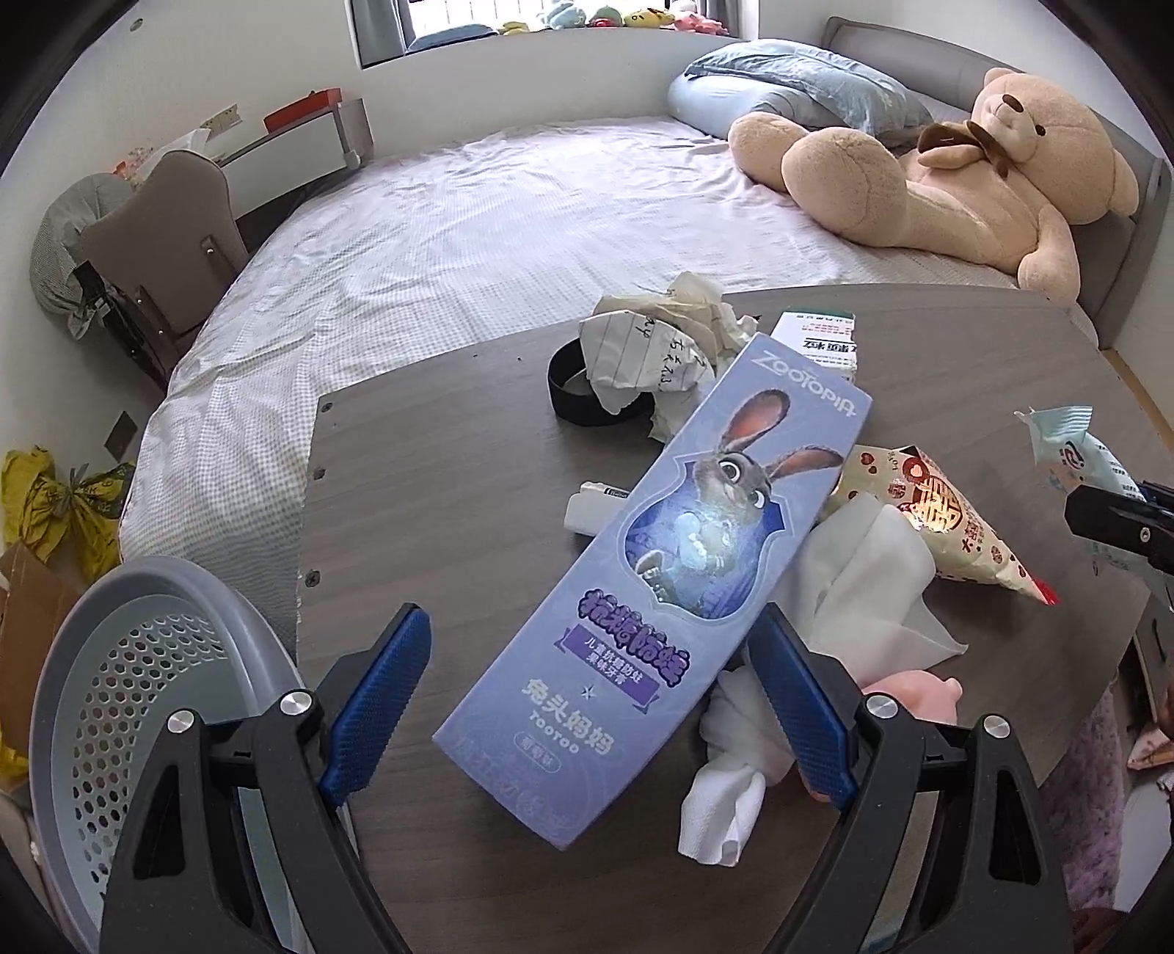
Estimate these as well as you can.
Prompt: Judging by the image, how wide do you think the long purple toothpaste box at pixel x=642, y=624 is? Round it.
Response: about 4 cm

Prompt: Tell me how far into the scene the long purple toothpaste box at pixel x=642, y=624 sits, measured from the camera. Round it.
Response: about 10 cm

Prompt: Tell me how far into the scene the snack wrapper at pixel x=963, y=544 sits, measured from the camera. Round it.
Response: about 12 cm

